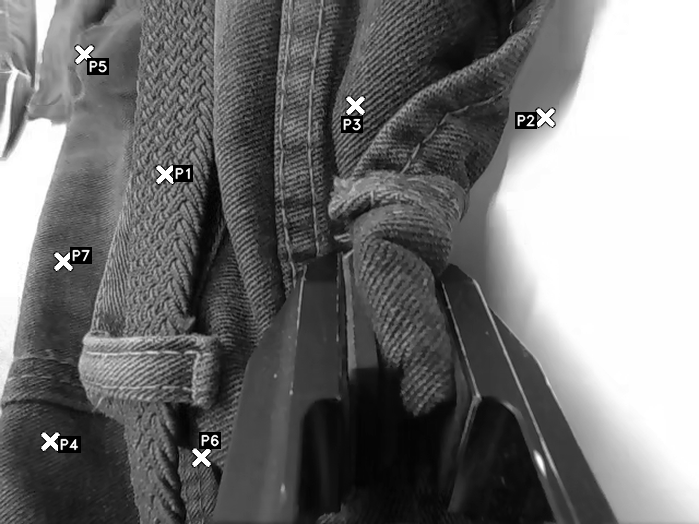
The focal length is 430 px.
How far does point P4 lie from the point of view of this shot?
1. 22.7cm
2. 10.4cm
2
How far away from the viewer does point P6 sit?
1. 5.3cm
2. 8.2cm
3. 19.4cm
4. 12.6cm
2
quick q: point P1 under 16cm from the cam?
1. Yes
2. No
1
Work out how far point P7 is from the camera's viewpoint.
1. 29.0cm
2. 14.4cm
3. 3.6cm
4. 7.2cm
2
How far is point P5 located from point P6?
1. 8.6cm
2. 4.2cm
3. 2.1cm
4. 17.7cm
4
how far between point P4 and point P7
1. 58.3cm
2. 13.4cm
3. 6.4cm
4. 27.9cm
3
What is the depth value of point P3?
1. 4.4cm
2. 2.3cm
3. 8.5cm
3
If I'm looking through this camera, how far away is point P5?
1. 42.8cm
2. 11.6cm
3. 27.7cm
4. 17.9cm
4
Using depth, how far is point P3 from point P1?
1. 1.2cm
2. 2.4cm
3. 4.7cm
3
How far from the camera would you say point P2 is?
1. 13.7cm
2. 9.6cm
2
